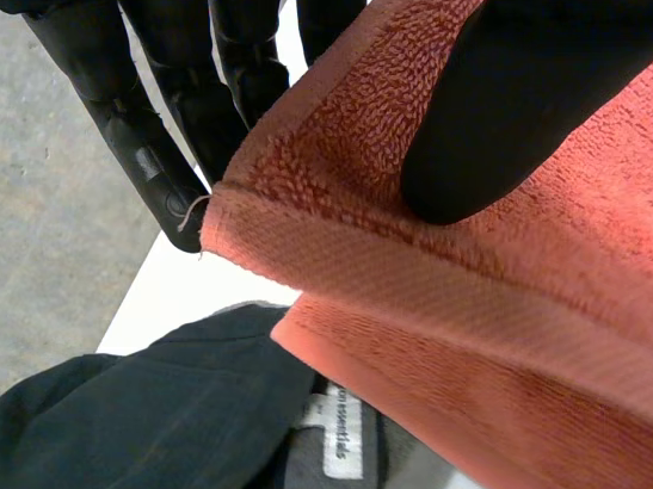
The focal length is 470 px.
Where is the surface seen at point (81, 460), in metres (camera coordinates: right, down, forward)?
(-0.130, 0.115, 0.243)

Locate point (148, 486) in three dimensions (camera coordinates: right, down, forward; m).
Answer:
(-0.077, 0.105, 0.199)

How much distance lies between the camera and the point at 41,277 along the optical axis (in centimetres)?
51.9

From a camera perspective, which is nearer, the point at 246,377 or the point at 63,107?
the point at 246,377

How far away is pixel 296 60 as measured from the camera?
538 millimetres

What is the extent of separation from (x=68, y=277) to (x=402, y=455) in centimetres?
47.3

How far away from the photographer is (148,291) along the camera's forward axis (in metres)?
0.540

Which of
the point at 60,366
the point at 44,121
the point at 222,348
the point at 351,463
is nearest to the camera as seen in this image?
the point at 351,463

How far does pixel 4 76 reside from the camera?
45.9cm

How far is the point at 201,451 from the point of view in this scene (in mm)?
208

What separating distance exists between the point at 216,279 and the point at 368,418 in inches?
10.94

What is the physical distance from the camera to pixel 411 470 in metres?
0.201

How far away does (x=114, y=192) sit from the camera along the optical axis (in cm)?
54.7

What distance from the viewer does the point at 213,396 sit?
0.239m

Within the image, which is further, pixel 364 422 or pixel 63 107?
pixel 63 107

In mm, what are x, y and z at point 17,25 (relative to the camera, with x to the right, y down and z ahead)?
(-309, -219, 457)

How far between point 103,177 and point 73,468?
1.233 ft

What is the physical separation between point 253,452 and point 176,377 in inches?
3.55

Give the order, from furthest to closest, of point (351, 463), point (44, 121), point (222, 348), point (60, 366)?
point (44, 121) → point (60, 366) → point (222, 348) → point (351, 463)

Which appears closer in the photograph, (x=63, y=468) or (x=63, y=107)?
(x=63, y=468)

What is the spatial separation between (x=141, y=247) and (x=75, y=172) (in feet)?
0.384

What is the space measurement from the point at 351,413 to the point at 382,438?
0.018 metres

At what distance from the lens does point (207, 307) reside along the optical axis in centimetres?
44.9
